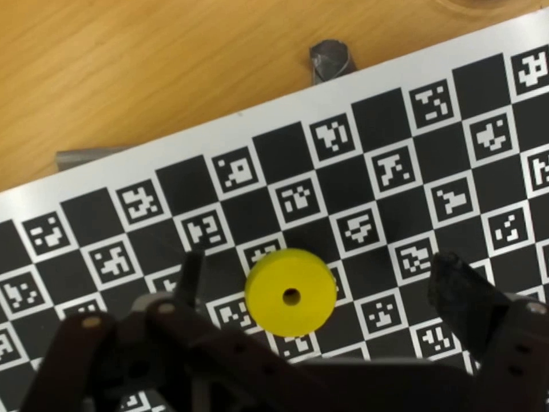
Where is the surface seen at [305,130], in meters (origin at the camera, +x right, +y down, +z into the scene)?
(0.012, -0.030, 0.166)

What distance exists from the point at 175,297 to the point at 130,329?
15 mm

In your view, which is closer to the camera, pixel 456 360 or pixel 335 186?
pixel 335 186

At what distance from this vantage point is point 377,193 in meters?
0.18

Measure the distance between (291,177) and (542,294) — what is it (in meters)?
0.12

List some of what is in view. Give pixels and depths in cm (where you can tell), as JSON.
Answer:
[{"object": "yellow ring", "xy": [287, 271]}, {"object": "board", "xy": [187, 183], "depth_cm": 16.4}]

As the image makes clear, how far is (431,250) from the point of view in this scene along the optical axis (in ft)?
0.60

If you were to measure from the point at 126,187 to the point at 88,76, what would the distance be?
0.05m

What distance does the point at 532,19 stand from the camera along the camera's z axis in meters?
0.17

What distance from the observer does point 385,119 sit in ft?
0.56

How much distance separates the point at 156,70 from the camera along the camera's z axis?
0.17 m

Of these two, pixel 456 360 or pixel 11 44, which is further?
pixel 456 360

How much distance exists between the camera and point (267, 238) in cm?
17.4

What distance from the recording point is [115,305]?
17.2 centimetres

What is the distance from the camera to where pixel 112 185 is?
161 mm

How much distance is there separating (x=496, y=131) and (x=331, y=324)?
0.10 meters

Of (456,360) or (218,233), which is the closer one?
(218,233)

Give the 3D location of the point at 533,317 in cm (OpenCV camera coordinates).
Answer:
(6.8, 2.9, 11.7)
